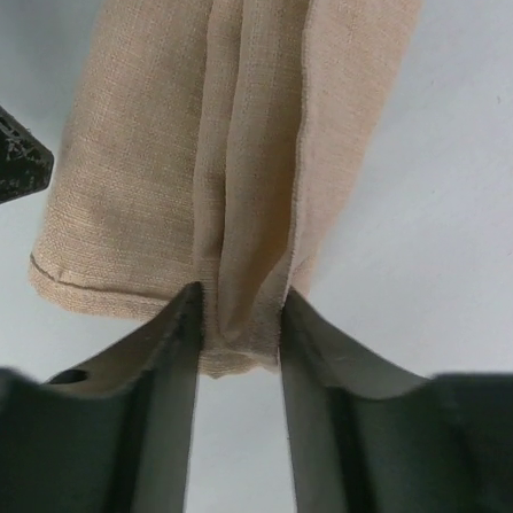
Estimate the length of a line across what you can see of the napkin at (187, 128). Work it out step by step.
True span ≈ 10.5 cm
Edge pixels: (77, 96), (353, 178)
Apparent span = √((353 - 77)² + (178 - 96)²) = 288 px
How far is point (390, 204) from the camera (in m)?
0.198
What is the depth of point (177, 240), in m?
0.168
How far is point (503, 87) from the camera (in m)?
0.189
